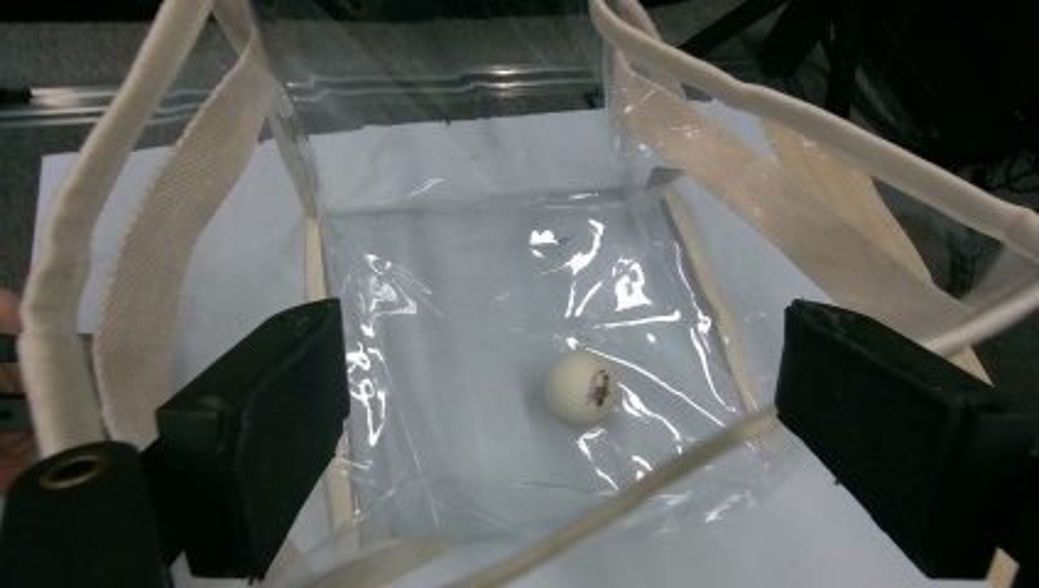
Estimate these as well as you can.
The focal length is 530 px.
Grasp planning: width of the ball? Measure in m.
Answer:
0.042 m
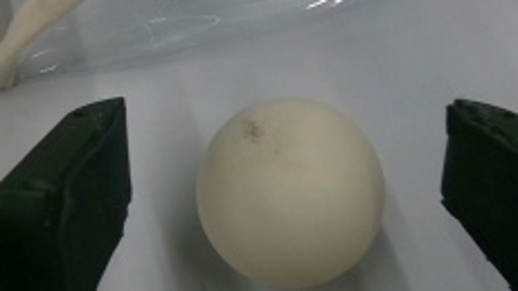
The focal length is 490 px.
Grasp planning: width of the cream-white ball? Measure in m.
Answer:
0.037 m
